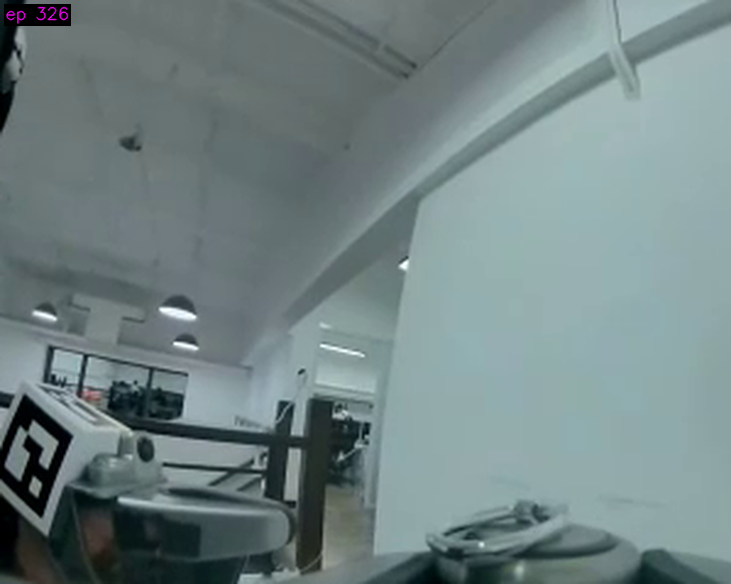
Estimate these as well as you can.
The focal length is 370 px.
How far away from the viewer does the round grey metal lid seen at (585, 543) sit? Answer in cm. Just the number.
7.1
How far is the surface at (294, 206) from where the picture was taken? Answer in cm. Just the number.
506.9
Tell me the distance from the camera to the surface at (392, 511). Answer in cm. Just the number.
115.2
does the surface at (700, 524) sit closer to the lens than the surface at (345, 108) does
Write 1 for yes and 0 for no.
1
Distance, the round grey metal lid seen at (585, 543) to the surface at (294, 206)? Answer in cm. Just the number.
521.8
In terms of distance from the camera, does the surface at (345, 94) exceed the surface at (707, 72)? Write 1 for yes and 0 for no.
1
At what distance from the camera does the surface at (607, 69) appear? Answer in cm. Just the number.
84.6
